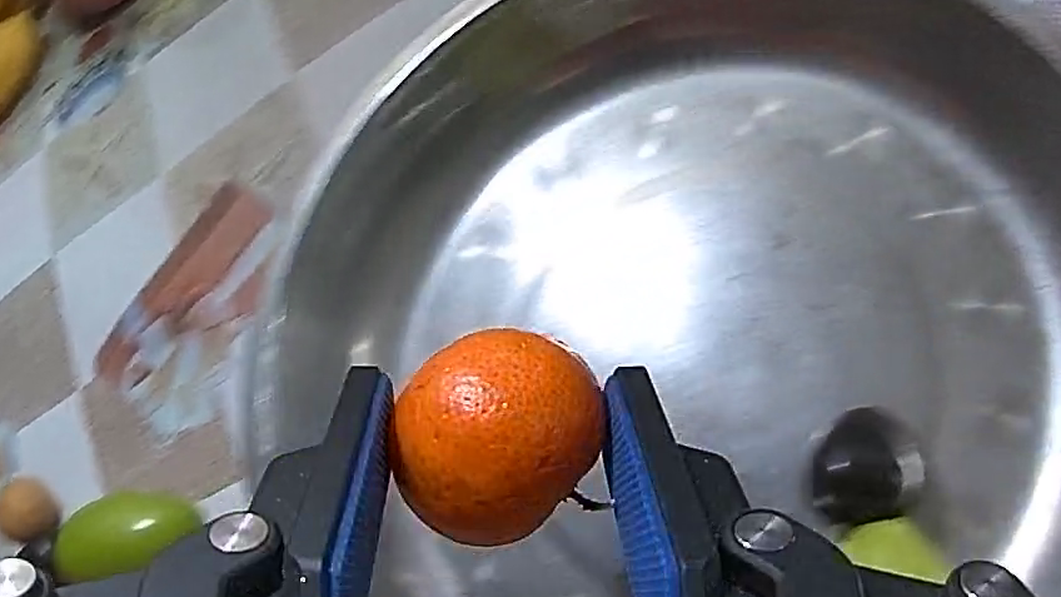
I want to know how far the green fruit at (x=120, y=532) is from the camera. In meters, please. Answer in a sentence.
The estimated depth of the green fruit at (x=120, y=532) from the camera is 0.196 meters.
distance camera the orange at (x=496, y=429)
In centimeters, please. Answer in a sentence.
The camera is separated from the orange at (x=496, y=429) by 10.6 centimeters.
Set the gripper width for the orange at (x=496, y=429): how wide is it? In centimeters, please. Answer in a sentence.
The estimated width of the orange at (x=496, y=429) is 3.4 centimeters.
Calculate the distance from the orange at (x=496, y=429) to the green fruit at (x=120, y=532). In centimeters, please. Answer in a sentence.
Measured point to point, the orange at (x=496, y=429) and the green fruit at (x=120, y=532) are 15.9 centimeters apart.
